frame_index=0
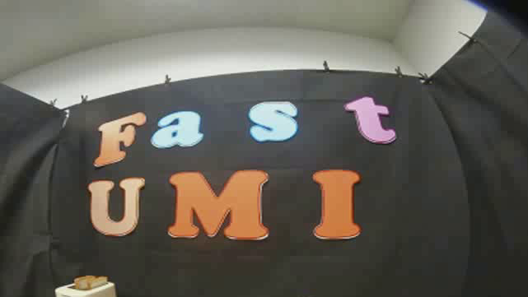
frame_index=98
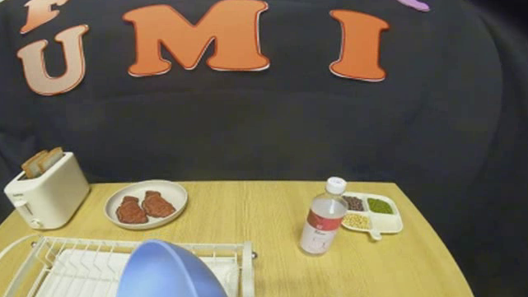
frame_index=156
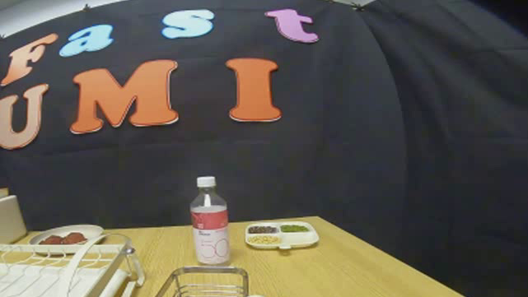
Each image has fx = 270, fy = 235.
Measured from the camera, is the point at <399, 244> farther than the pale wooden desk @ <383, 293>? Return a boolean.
True
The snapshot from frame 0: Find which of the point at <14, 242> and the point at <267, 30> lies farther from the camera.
The point at <267, 30>
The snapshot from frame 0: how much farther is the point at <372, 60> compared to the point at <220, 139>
0.76 m
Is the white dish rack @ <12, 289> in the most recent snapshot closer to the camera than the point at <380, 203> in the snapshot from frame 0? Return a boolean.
True
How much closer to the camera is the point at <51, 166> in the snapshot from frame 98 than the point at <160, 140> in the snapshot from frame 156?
0.21 m
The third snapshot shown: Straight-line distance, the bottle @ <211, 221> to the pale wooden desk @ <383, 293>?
0.30 m
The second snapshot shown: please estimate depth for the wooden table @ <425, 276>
0.41 m
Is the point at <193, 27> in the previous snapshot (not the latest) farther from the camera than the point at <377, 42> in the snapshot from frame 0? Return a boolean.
False
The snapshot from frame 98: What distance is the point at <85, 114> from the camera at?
0.62 m
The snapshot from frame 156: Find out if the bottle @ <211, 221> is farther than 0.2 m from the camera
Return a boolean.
True
